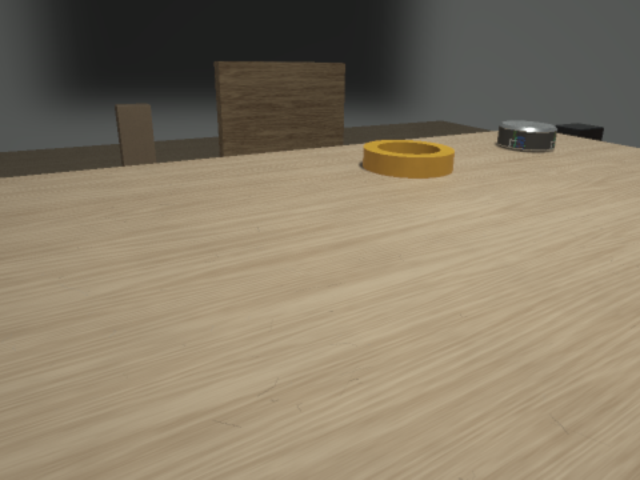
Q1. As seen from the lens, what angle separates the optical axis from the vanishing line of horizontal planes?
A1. Around 21 degrees

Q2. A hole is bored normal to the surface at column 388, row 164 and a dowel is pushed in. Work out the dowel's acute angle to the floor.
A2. Around 0 degrees

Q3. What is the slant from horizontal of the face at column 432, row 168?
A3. Around 90 degrees

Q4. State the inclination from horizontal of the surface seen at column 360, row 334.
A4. Around 0 degrees

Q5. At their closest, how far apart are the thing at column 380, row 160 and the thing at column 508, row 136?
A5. Around 15.7 cm

